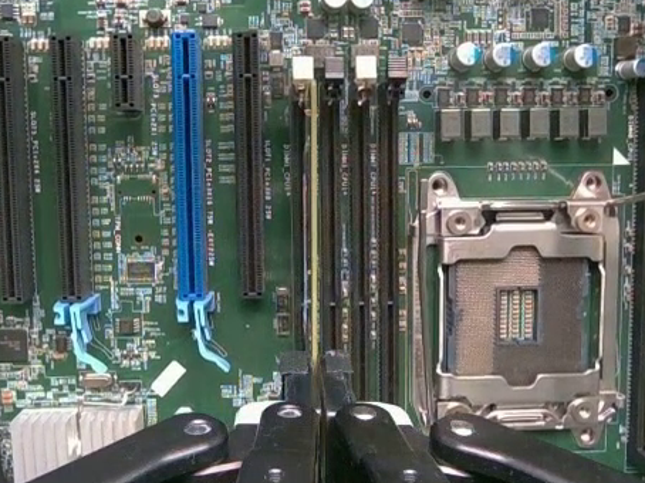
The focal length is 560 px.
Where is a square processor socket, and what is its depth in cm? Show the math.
Pixel: (517, 289)
Edges: (414, 309), (615, 309)
Apparent span = 615 - 414 = 201 px
True span ~ 7.5 cm
Depth = focal length * true span / apparent span = 560 * 7.5 / 201 = 20.9 cm
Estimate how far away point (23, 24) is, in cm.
19.3
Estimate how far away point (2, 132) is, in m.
0.19
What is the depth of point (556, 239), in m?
0.20
